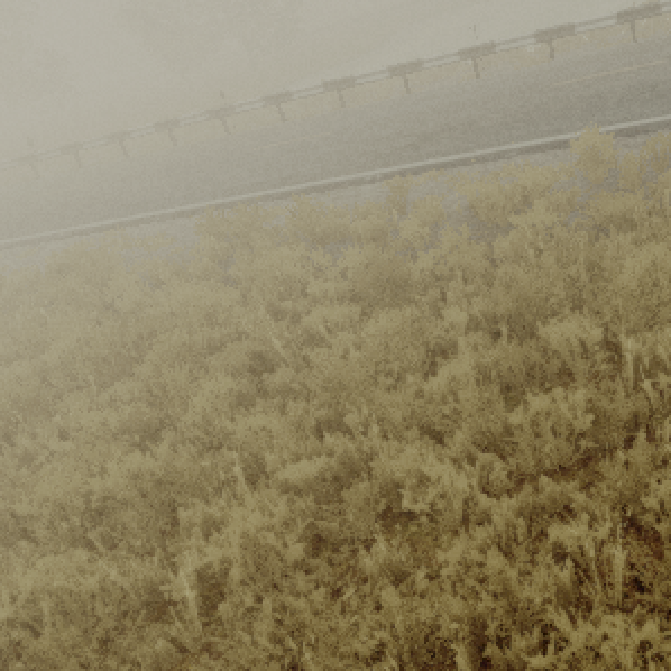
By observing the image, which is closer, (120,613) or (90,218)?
(120,613)

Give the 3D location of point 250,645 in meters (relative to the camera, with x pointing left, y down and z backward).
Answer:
(0.46, 1.80, -4.31)

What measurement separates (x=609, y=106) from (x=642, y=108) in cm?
76

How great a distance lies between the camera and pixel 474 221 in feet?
31.1

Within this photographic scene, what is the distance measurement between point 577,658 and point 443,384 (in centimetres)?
264

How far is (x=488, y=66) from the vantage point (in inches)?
805

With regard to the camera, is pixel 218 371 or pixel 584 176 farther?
pixel 584 176

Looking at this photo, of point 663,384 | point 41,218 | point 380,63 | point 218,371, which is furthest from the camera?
point 380,63

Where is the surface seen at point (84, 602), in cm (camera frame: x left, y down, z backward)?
(163, 178, -512)

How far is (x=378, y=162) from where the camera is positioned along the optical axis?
13.2 meters

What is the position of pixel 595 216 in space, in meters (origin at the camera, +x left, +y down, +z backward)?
(-2.95, -1.34, -7.70)

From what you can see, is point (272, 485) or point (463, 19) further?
point (463, 19)

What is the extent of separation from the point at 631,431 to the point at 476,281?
270cm

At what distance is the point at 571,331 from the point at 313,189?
335 inches

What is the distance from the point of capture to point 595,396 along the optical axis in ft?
16.0

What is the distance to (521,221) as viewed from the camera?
26.0 feet

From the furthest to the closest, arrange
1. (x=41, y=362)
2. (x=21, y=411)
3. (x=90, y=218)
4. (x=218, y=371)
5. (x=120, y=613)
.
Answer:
(x=90, y=218) → (x=41, y=362) → (x=21, y=411) → (x=218, y=371) → (x=120, y=613)

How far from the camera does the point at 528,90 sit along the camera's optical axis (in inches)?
566

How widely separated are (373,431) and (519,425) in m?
1.11

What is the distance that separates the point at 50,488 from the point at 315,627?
9.83 feet

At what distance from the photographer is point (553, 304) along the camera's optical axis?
6.63 metres

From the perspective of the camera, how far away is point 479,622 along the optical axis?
3901mm
